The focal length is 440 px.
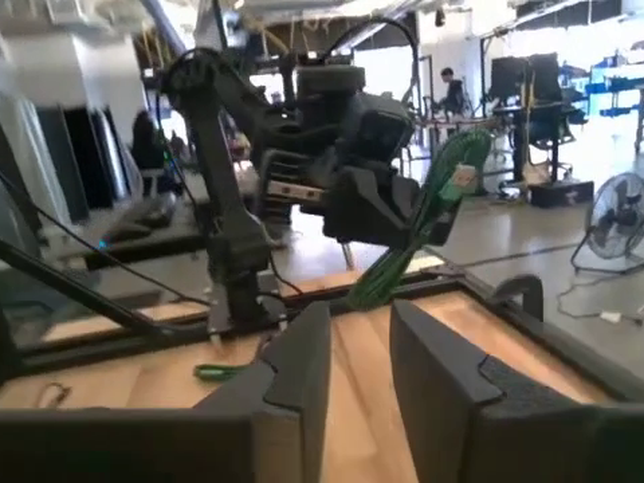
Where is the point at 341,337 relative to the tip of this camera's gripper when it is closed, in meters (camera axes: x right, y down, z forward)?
(0.018, 0.123, 0.536)

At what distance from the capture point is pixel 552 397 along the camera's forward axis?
0.206 feet

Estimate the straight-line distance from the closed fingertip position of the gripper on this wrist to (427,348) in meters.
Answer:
0.030

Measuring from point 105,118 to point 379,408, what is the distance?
5663 mm

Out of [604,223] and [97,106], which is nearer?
[604,223]

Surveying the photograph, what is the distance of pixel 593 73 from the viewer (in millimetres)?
4806

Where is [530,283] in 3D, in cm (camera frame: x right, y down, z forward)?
(32.0, 6.5, 66.4)

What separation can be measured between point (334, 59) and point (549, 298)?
2.545 meters

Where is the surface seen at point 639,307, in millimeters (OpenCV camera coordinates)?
(1696, 355, 2301)

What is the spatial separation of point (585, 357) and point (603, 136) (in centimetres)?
539.1

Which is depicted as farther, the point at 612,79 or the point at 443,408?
the point at 612,79

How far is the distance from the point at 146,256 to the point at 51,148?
485.1 centimetres

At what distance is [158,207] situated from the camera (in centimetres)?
133.5

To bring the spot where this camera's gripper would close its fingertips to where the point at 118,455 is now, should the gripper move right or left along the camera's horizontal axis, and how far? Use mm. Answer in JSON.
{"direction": "left", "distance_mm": 27}

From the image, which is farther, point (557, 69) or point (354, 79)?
point (557, 69)

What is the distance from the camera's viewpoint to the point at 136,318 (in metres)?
0.661

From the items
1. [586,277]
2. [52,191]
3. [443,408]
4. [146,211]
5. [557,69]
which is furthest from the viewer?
[52,191]

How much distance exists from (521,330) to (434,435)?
583 millimetres

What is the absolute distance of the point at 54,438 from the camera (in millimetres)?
34

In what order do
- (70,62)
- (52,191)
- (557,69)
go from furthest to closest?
(70,62)
(52,191)
(557,69)

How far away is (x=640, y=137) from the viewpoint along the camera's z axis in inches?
188.12

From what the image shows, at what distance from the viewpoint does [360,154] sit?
1.234ft

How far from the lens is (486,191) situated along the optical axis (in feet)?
16.112

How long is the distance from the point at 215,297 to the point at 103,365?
206 mm

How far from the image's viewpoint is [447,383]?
7.2 centimetres

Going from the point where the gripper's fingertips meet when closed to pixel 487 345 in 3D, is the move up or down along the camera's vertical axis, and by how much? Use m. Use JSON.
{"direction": "down", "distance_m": 0.120}

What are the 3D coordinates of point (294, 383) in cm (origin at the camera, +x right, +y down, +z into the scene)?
(-0.4, 2.1, 6.4)
